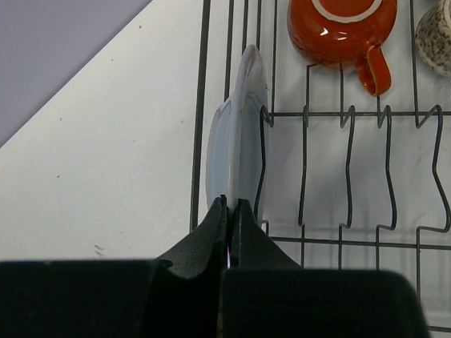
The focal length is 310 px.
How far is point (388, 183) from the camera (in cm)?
27.7
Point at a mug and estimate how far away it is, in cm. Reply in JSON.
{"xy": [341, 14], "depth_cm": 22.2}
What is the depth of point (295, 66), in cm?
30.3
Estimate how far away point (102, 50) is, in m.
0.343
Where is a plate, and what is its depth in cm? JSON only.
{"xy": [235, 149], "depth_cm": 13.8}
